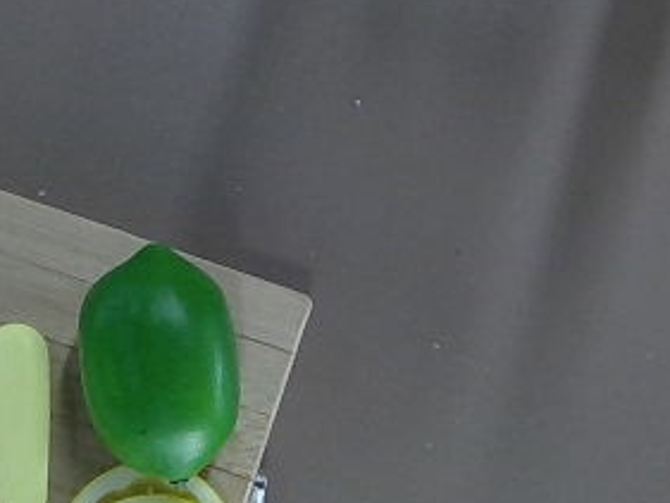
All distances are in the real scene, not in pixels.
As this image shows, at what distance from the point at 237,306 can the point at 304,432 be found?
0.171 ft

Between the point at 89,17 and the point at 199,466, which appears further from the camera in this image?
the point at 89,17

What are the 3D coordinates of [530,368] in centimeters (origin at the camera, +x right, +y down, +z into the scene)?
(6.9, 4.2, 39.8)

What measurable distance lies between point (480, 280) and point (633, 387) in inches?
2.62

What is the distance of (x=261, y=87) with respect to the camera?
39.5 centimetres

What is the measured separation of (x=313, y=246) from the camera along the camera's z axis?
0.392 metres

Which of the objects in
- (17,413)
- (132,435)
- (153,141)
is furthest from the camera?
(153,141)

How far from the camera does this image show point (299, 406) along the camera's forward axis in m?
0.387

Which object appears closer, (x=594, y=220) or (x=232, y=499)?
(x=232, y=499)

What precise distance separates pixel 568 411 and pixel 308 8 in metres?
0.172

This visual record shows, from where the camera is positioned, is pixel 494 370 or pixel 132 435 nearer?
pixel 132 435

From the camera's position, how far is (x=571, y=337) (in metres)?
0.401

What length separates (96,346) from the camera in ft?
1.064

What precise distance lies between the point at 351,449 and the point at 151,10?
0.564ft

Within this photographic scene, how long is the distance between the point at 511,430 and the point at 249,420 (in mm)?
95

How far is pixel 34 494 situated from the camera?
0.351 m

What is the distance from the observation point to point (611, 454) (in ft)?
1.308

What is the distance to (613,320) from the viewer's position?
403 millimetres

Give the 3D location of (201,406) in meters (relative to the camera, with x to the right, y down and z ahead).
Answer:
(-0.040, 0.046, 0.324)

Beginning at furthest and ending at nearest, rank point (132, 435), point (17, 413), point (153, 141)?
point (153, 141) > point (17, 413) > point (132, 435)

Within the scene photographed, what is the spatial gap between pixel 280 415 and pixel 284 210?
7.2 cm

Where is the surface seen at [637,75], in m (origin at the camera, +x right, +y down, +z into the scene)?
(0.111, -0.065, 0.412)

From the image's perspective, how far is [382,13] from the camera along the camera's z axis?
1.322 feet
